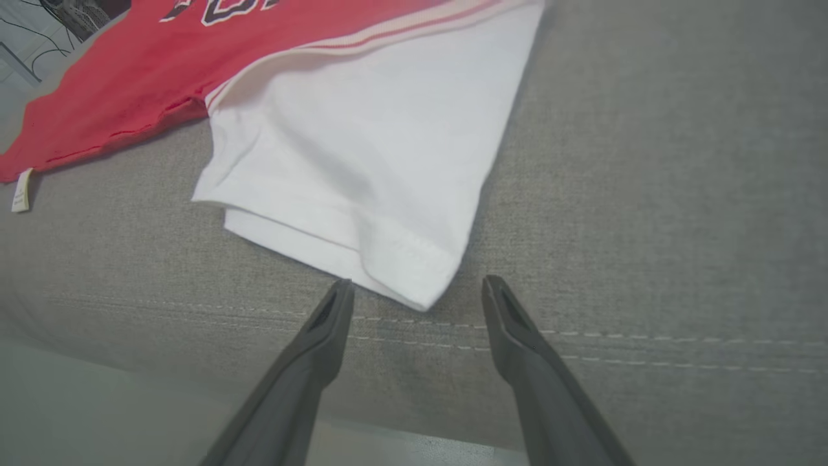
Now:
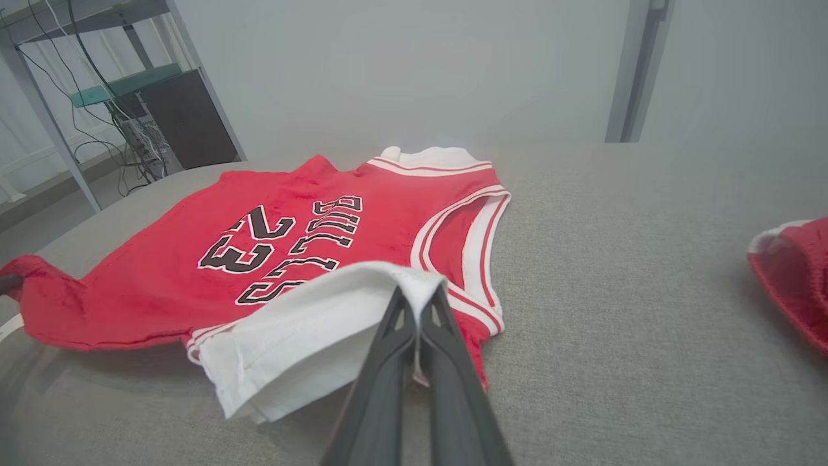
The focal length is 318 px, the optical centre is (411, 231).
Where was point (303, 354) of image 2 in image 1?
moved
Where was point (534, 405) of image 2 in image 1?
[601, 48]
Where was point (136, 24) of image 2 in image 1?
out of view
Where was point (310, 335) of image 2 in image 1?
moved
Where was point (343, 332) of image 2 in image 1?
moved
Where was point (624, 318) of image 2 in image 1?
out of view
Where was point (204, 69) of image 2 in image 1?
out of view
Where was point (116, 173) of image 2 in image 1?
hidden
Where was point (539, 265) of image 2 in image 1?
out of view
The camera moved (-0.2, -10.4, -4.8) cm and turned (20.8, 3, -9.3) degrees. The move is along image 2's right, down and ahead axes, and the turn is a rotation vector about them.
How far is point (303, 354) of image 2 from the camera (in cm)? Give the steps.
In image 1: it moved, so can't triangulate
Depth ≈ 11.7 cm
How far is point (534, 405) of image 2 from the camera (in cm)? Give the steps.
In image 1: (601, 48)
Lens distortion: small
Corrected for the turn = (601, 48) rotated by (-20.8, -3, 9.3) degrees = (575, 209)
Disparity in y = 209 − 405 = -196 px
Pixels from centre = 209 − 231 = -22 px
Depth = (focal length × move down − pixels from centre × move ahead) / disparity = (318 × (-10.4) − (-22) × (-4.8)) / (-196) = (-3307.2 − 105.6) / (-196) = -3412.8 / (-196) = 17.4 cm
